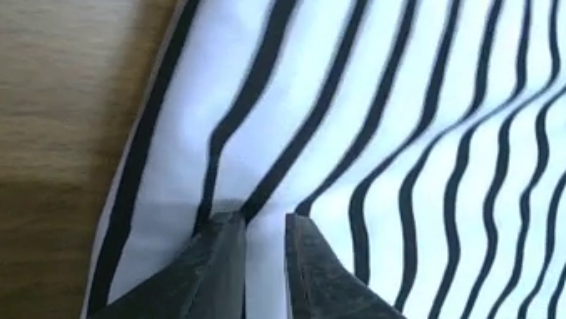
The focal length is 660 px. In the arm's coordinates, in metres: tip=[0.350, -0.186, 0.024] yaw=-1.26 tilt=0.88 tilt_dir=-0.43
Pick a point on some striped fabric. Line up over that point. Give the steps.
Striped fabric: at (401, 62)
Going straight down, the gripper lands at: (256, 222)
Offset right in the picture ≈ 0.043 m
Offset up in the picture ≈ 0.032 m
Picture right, in the arm's axes = (cos(yaw), sin(yaw)) = (cos(-1.26), sin(-1.26)) = (0.306, -0.952)
Picture up, in the arm's axes = (-sin(yaw), cos(yaw)) = (0.952, 0.306)
Move = offset right · picture right + offset up · picture up = 0.043 · (0.306, -0.952) + 0.032 · (0.952, 0.306) = (0.044, -0.031) m
Goal = tip + move = (0.350, -0.186) + (0.044, -0.031) = (0.394, -0.217) m
Length of the move = √(0.044² + (-0.031)²) = 0.054 m
Lined up before moving (within 0.02 m)? 0.054 ≥ 0.02, so no
